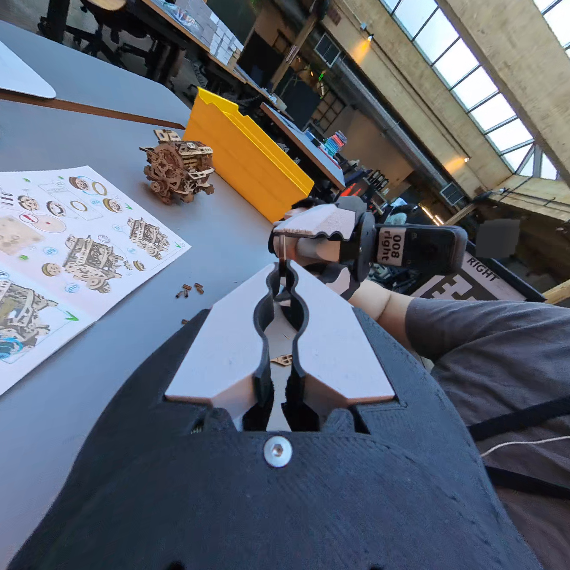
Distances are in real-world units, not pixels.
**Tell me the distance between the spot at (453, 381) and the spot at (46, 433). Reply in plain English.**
Taking depth into account, the spot at (453, 381) and the spot at (46, 433) are 41.4 cm apart.

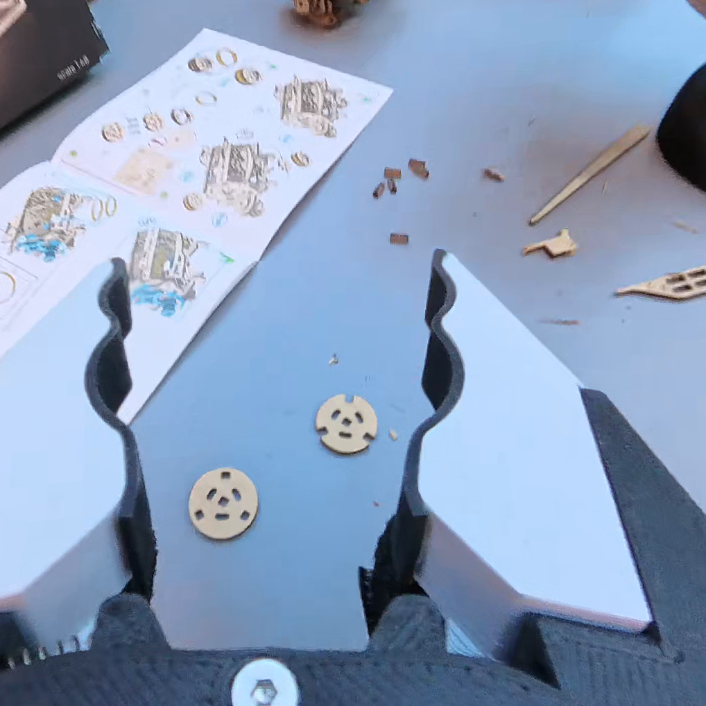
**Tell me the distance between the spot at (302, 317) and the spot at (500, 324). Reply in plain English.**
Taking depth into account, the spot at (302, 317) and the spot at (500, 324) are 15.3 cm apart.

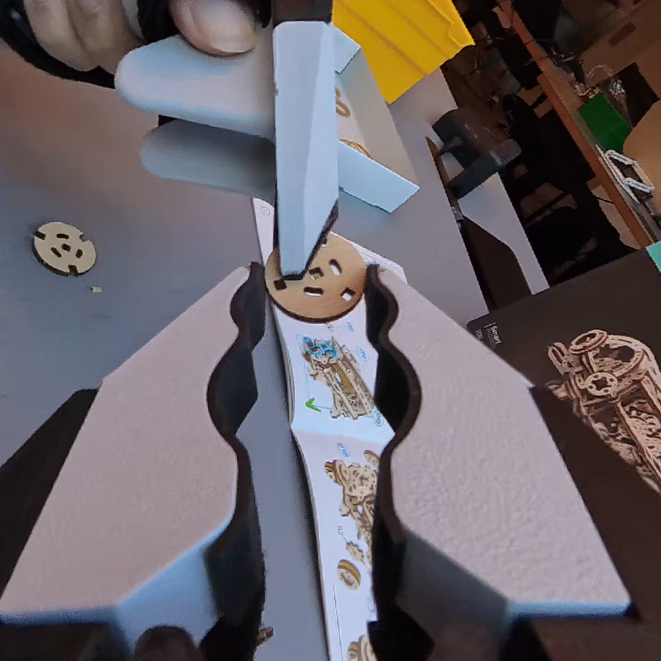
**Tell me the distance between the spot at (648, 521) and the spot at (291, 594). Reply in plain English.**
Taking depth into account, the spot at (648, 521) and the spot at (291, 594) are 18.4 cm apart.

